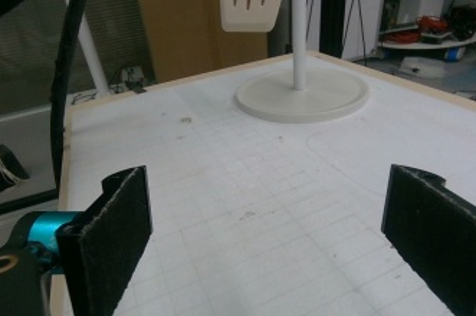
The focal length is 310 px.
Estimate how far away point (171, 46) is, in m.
1.505
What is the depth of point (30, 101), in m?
2.426
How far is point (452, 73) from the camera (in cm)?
219.3
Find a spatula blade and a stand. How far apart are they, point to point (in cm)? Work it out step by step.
Spatula blade: pixel (250, 15), depth ~ 37.1 cm
Stand: pixel (304, 92), depth ~ 48.3 cm
Offset in the image plane ~ 10.9 cm
Depth offset = 48.3 - 37.1 = 11.2 cm
Distance = sqrt(offset in the image plane**2 + depth offset**2) = sqrt(10.9**2 + 11.2**2) = 15.6 cm
